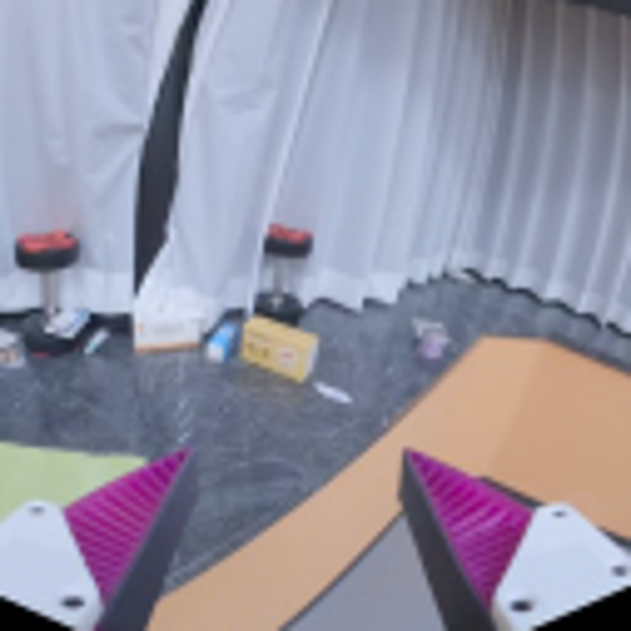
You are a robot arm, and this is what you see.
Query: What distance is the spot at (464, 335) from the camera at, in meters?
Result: 1.451 m
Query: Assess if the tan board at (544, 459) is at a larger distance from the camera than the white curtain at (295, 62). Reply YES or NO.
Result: YES
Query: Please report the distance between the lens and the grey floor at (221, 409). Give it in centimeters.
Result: 86.9 cm
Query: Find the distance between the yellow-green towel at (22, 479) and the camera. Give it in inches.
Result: 21.1 in
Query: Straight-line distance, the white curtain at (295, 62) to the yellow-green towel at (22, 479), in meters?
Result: 1.053 m
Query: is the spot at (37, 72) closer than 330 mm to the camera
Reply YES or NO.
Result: NO
